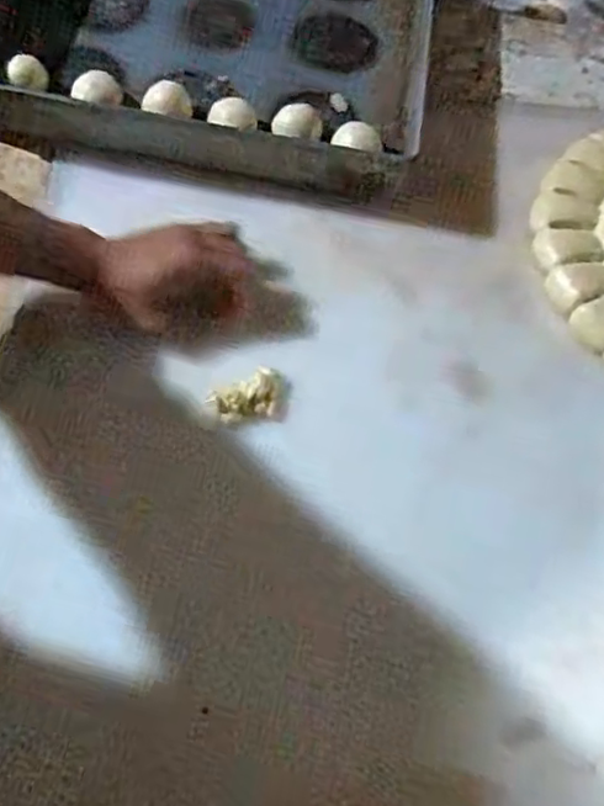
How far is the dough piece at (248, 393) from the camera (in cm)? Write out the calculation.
Edges: (208, 399), (287, 398)
Actual span ≈ 6.0 cm
Span in the image = √((287 − 208)² + (399 − 398)²) = 79 px
Focal length ≈ 740 px
Distance from the camera = focal length × actual span / span in the image = 740 × 6.0 / 79 = 56.2 cm
